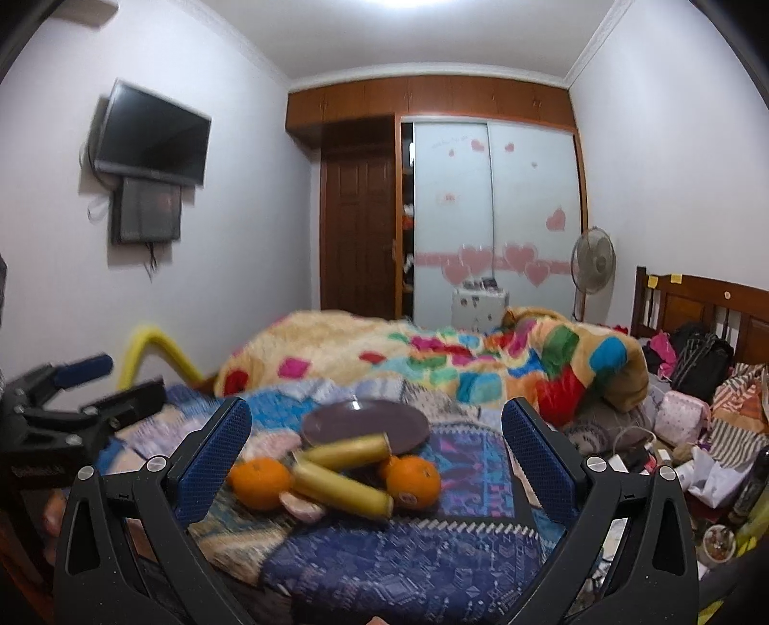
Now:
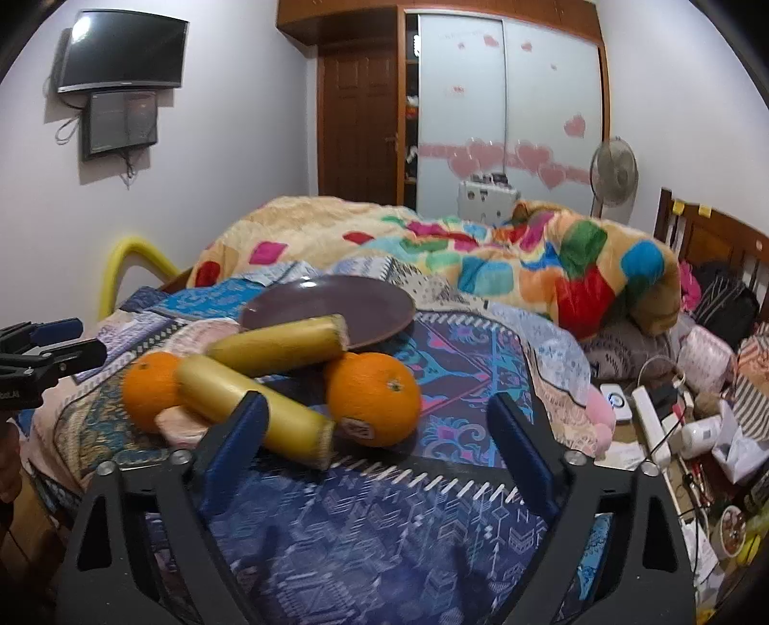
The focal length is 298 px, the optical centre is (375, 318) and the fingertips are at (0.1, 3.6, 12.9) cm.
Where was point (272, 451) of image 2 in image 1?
[358, 515]
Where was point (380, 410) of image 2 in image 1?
[421, 487]
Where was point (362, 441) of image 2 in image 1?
[408, 506]
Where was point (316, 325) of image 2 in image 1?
[373, 440]
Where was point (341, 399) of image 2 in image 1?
[397, 482]
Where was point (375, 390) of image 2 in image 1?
[417, 476]
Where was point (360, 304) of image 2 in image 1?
[395, 423]
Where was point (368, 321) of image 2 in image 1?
[402, 436]
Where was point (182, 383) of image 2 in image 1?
[299, 479]
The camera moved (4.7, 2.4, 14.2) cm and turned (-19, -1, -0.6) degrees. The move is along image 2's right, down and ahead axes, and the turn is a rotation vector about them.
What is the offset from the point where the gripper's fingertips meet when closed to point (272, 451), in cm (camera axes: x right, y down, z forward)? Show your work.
Match in image 1: (358, 515)
Lens distortion: too large to triangulate
Depth by eye ~ 15.9 cm
Right of the camera ~ -6.2 cm
Down from the camera ~ 8.0 cm
From the fingertips = (right, down, depth) - fingertips = (-6.2, 8.0, 15.9) - (0.1, 3.6, 12.9) = (-6.3, 4.4, 3.0) cm
Between the fingers? no
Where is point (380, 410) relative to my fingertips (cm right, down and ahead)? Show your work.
Match in image 1: (421, 487)
Lens distortion: too large to triangulate
Depth by eye ~ 16.5 cm
Right of the camera ~ 0.3 cm
Down from the camera ~ 5.3 cm
From the fingertips = (right, down, depth) - fingertips = (0.3, 5.3, 16.5) - (0.1, 3.6, 12.9) = (0.2, 1.7, 3.6) cm
Between the fingers? no
